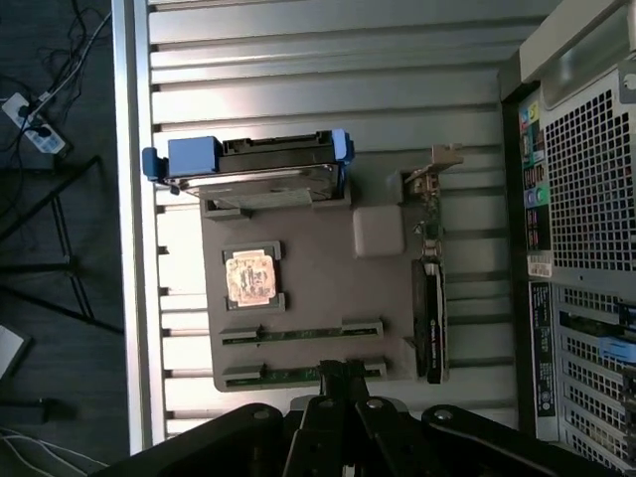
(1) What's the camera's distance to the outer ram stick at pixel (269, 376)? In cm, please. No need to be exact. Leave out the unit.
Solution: 35
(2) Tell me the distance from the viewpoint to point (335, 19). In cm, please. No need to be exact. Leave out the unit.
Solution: 37
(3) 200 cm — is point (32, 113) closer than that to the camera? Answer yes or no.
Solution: yes
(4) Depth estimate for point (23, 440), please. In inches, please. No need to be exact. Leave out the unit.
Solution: 49
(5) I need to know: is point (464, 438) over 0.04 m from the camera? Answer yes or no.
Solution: yes
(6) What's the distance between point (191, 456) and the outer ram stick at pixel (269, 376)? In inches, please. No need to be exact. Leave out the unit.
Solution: 11
